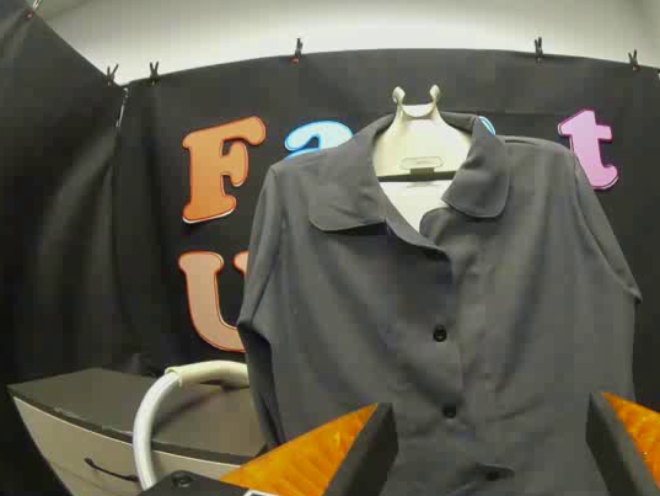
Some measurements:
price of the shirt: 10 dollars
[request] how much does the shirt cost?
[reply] the shirt costs 10 dollars.
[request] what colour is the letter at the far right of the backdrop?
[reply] pinkish purple
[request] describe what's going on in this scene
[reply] a dark button-up shirt with a rounded collar hangs on a pale support in front of a cloth backdrop with big colourful letters. there's a low cabinet with a pale hose in front of it on the left, and the tips of a gripper poke in at the bottom.
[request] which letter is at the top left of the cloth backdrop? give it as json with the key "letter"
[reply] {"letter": "F"}
[request] The surface at (310,84) vs the surface at (430,160): is the first one farther from the camera? (Y/N)
[reply] Y.
